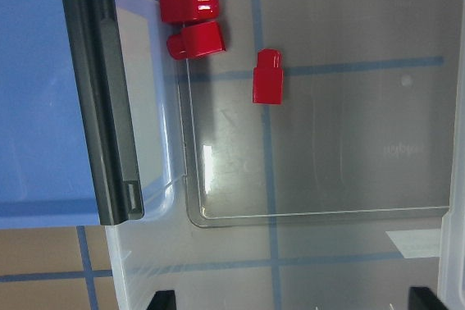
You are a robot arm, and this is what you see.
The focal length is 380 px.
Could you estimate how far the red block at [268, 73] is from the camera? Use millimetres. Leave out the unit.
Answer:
393
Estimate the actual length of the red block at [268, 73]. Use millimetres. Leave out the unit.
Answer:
57
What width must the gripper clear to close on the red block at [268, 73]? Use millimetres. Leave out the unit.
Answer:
30
